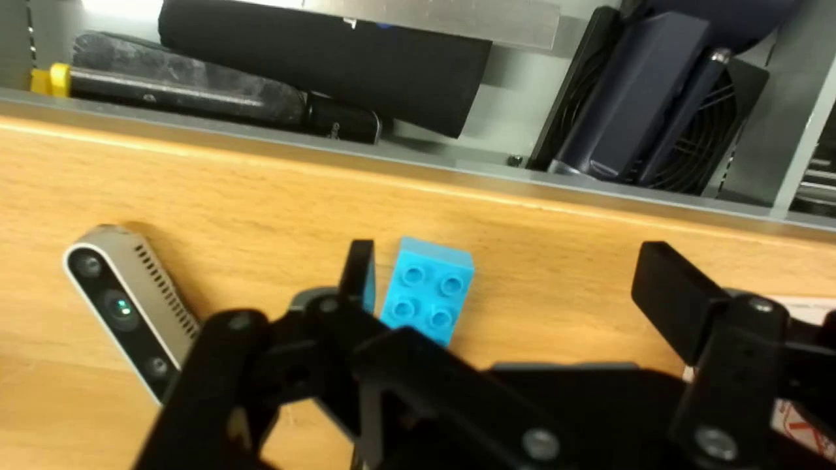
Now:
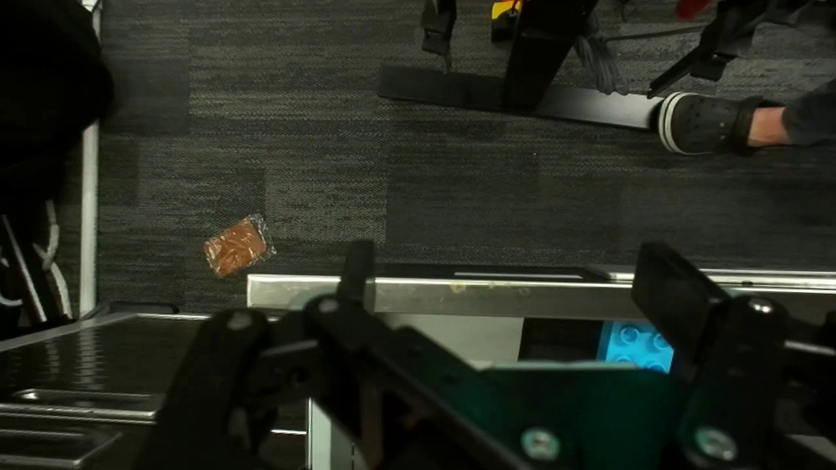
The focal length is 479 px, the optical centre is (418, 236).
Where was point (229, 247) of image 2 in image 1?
out of view
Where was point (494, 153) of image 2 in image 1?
out of view
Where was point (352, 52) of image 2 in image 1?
out of view
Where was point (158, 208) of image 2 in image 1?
out of view
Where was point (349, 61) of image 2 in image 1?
out of view
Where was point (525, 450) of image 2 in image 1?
on the gripper
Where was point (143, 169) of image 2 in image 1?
out of view
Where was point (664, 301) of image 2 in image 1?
on the gripper
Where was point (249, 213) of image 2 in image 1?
out of view
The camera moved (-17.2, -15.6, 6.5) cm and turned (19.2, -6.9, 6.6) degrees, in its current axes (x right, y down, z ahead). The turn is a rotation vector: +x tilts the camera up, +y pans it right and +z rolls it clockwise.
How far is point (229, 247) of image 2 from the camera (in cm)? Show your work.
Same point in image 1: out of view, so can't triangulate
Estimated depth ≈ 124.7 cm
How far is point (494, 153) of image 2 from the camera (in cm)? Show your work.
Same point in image 1: out of view, so can't triangulate
Estimated depth ≈ 118.2 cm
